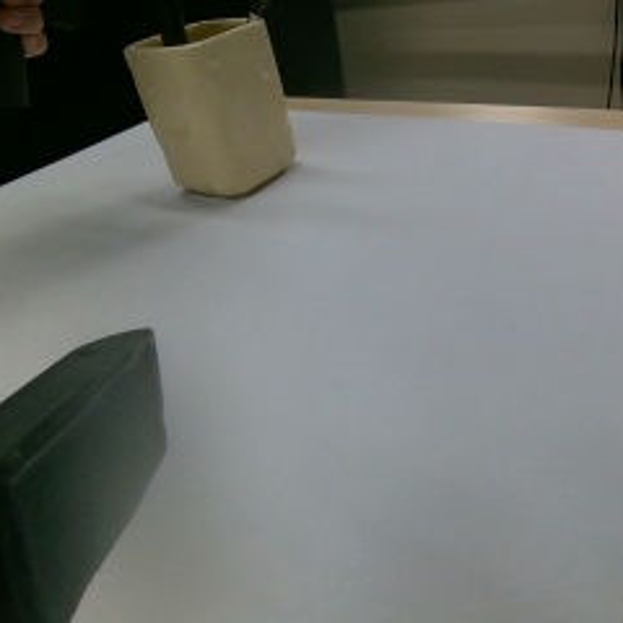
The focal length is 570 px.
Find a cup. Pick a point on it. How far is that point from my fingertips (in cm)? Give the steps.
Where the fingertips would meet: pixel (425, 343), depth ~ 11.2 cm
Cup: pixel (208, 81), depth ~ 36.7 cm
Ahead = object depth - fingertip depth = 36.7 - 11.2 = 25.5 cm
Right of the fingertips ~ -12.1 cm
Down from the fingertips ~ -15.6 cm
Straight-line distance = sqrt(ahead**2 + right**2 + down**2) = sqrt(25.5**2 + (-12.1)**2 + (-15.6)**2) = 32.2 cm
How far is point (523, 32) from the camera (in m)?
1.410
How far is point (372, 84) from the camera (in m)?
1.714
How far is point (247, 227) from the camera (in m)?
0.378
